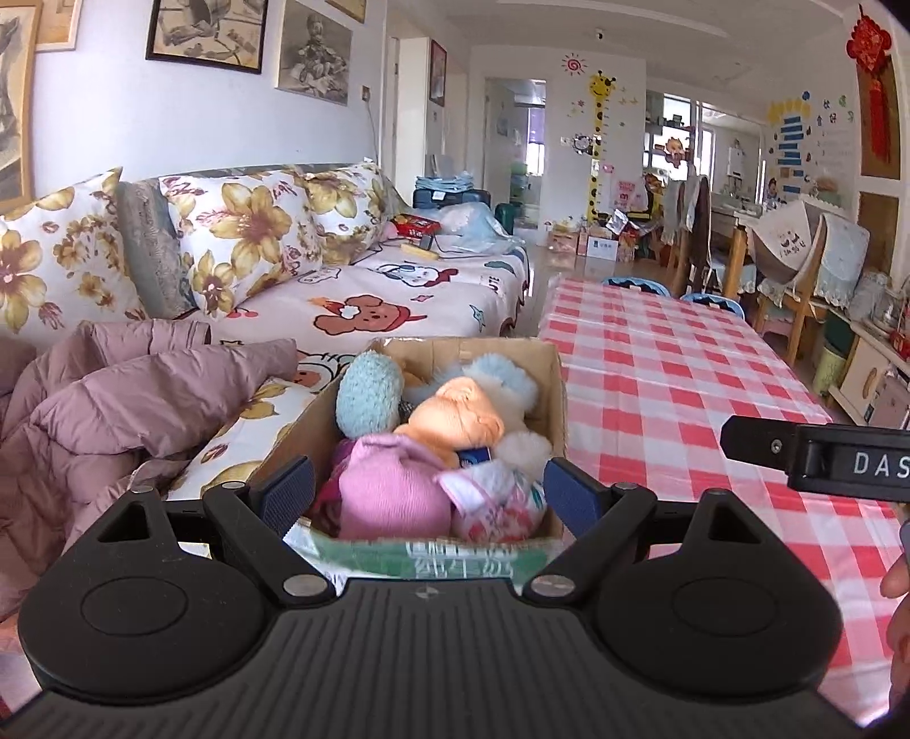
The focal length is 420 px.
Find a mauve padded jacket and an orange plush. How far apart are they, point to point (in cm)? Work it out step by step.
Mauve padded jacket: pixel (114, 410), depth ~ 35.5 cm
Orange plush: pixel (455, 418), depth ~ 32.4 cm
Difference across the image ~ 35.6 cm
Depth difference = 35.5 - 32.4 = 3.1 cm
Straight-line distance = sqrt(difference across the image**2 + depth difference**2) = sqrt(35.6**2 + 3.1**2) = 35.7 cm
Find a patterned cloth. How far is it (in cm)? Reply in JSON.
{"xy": [501, 503], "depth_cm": 25.1}
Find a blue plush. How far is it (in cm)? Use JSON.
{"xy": [367, 398], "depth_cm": 34.0}
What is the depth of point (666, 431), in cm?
46.0
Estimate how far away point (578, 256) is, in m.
3.947
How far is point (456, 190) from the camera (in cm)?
200.2
